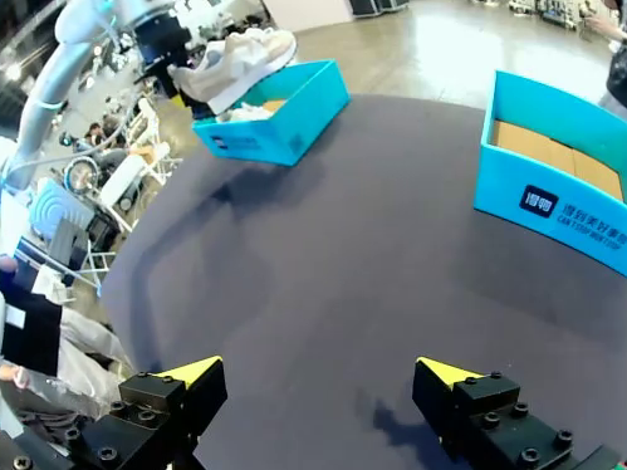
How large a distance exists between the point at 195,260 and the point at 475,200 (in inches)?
23.65

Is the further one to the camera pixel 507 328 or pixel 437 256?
pixel 437 256

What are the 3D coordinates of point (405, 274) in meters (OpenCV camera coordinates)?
(0.141, 0.059, 0.386)

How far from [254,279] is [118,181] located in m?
1.724

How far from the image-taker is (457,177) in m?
0.440

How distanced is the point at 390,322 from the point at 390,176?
28.5 centimetres

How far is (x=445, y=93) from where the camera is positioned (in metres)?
1.838

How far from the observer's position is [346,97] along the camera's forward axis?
0.691 m

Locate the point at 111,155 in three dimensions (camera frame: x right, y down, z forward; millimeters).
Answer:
(-2678, -1157, 2655)

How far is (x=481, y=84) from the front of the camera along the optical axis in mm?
1782

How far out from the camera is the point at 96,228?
3.111m

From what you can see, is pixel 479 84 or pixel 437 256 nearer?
pixel 437 256

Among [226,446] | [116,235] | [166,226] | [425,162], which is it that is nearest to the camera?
[226,446]

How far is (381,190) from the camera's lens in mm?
489

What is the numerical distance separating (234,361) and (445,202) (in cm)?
46.6

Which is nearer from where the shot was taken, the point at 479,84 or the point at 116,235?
the point at 479,84

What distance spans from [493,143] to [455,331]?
1.309 ft

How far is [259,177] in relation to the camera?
0.654 m

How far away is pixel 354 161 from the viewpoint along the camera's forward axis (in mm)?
558

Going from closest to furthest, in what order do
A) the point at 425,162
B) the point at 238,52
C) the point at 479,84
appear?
1. the point at 238,52
2. the point at 425,162
3. the point at 479,84

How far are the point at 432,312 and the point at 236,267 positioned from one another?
378 millimetres

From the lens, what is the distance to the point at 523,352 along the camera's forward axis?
25.2 cm

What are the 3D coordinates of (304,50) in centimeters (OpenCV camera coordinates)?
(-16.1, -299.1, 351.9)
